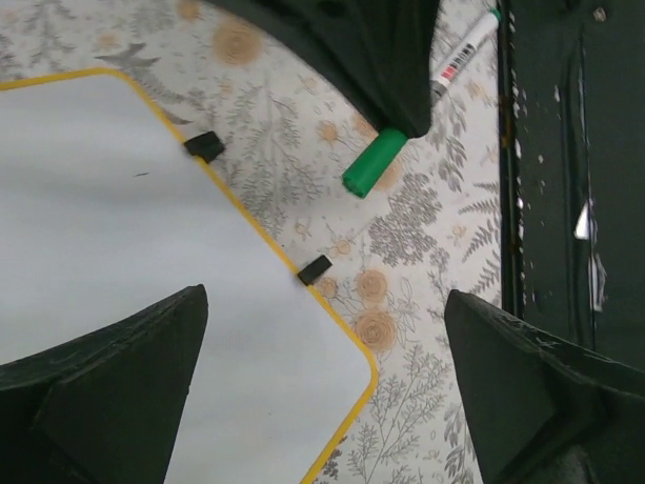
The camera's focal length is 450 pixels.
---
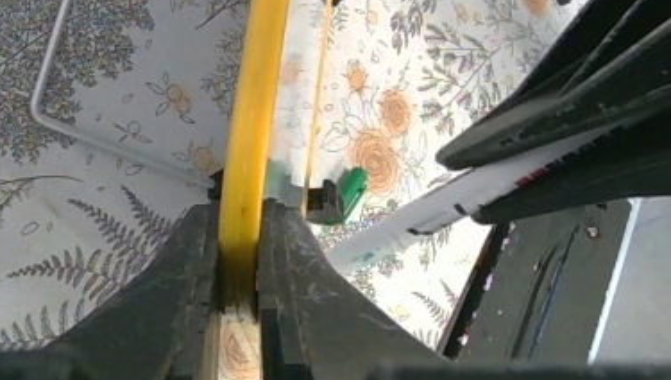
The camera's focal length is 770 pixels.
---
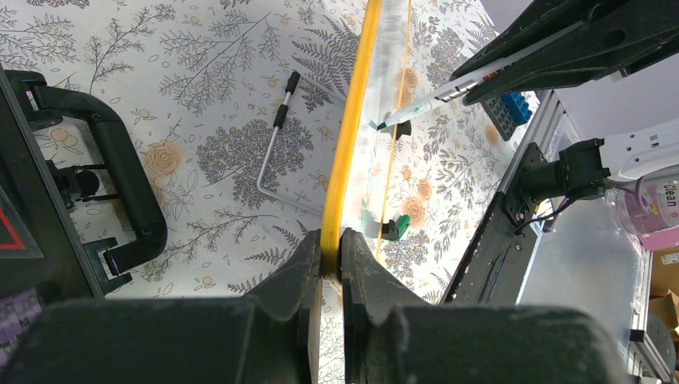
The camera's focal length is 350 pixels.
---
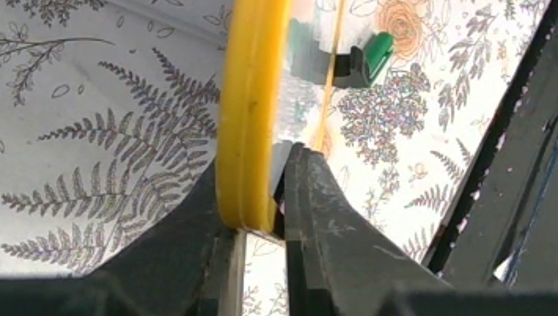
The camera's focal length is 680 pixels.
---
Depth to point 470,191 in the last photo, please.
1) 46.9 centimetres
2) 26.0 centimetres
1
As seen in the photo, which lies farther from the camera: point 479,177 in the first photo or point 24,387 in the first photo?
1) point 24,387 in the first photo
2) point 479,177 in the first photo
2
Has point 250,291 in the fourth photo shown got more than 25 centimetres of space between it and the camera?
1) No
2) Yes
2
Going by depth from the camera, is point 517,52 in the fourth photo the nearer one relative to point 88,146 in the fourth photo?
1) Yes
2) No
2
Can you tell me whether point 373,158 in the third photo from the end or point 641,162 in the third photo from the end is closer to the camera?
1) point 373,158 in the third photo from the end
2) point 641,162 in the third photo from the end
2
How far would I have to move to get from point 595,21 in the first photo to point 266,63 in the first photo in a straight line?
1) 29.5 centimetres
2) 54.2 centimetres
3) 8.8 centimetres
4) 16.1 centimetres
1
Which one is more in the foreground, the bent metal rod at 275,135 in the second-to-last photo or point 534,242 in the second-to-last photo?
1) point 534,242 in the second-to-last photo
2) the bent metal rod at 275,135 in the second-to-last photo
2
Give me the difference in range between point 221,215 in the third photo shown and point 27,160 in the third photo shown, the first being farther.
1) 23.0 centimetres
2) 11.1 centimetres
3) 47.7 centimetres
2
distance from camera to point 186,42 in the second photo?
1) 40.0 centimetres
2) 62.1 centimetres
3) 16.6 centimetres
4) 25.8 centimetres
1
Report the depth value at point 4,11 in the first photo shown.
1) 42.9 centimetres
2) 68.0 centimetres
1
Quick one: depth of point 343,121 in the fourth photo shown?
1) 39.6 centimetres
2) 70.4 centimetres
1
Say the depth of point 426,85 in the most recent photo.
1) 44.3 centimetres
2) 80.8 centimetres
1
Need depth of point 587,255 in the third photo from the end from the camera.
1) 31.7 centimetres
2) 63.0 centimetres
2
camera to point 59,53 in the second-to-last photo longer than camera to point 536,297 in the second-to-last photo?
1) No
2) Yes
1
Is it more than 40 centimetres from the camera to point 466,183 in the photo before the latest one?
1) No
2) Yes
2
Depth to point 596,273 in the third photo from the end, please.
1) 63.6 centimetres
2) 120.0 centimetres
1
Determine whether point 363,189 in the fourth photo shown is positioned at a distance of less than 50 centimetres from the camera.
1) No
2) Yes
2
